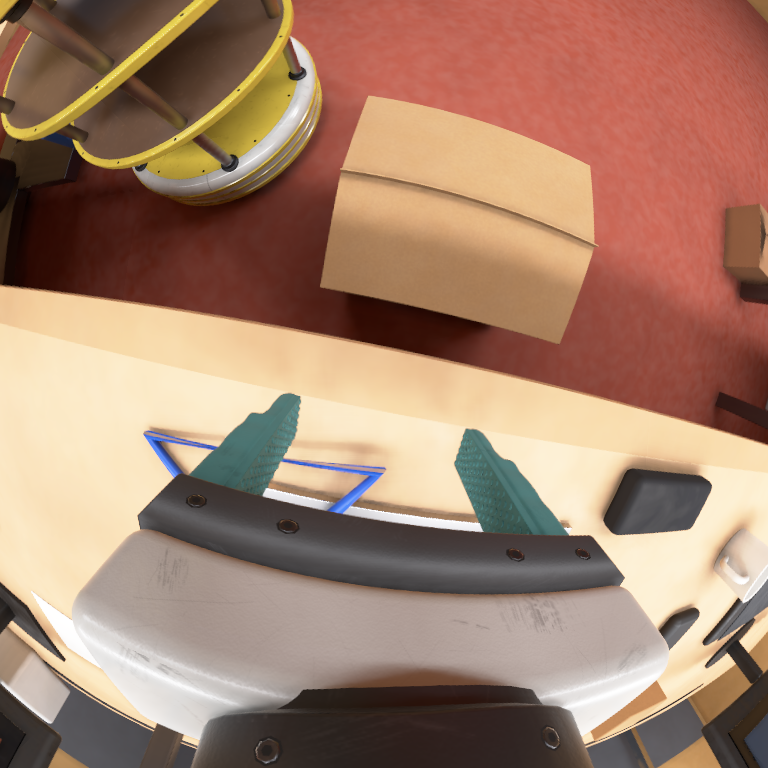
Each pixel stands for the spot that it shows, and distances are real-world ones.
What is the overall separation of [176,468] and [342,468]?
13.6cm

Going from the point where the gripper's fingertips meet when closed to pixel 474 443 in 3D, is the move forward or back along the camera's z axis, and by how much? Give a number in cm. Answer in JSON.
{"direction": "back", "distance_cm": 1.9}

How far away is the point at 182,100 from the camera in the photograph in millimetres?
398

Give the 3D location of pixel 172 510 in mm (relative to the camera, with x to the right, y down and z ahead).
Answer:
(-43, 26, 56)

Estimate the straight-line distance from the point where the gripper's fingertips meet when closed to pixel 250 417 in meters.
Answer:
0.074

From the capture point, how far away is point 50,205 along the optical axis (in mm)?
780

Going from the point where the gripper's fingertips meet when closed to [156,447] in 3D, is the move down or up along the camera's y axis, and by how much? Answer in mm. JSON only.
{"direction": "down", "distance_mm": 22}

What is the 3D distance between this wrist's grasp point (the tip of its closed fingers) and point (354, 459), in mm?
54

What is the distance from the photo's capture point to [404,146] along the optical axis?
1.510ft

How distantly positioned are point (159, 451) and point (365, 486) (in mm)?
161

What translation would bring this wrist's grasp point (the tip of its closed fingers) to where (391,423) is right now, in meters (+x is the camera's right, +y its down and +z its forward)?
(0.007, -0.001, 0.038)

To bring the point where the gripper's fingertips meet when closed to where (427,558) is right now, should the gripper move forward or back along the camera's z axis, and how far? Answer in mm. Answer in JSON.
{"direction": "back", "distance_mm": 122}

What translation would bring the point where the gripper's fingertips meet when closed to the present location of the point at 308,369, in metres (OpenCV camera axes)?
(-0.046, -0.036, 0.028)

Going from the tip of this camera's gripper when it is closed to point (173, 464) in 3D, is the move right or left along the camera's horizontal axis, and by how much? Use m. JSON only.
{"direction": "left", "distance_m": 0.161}

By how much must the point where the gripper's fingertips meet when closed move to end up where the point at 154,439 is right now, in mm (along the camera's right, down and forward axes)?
(-171, 15, 29)

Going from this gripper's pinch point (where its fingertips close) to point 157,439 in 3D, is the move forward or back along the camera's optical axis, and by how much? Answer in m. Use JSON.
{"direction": "forward", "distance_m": 0.028}

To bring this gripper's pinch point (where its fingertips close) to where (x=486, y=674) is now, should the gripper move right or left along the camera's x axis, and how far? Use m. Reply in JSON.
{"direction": "right", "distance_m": 0.017}

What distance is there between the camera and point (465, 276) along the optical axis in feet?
1.737

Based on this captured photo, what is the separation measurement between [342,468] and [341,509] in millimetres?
32

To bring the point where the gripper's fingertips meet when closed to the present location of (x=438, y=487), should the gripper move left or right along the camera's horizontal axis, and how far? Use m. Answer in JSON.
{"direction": "right", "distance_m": 0.041}
